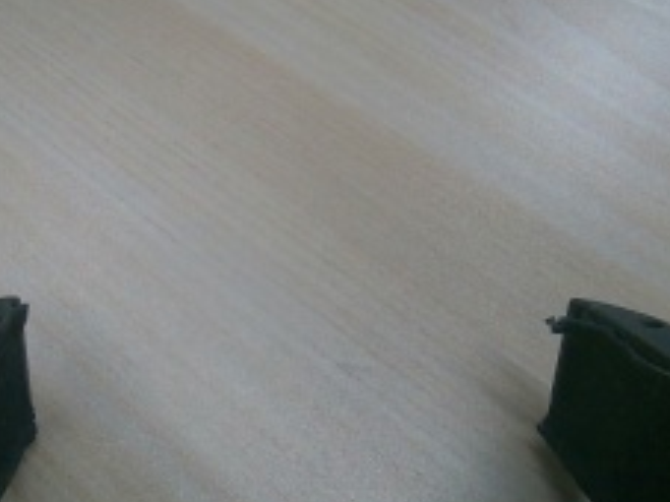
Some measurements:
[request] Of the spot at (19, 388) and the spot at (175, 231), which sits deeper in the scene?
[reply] The spot at (175, 231).
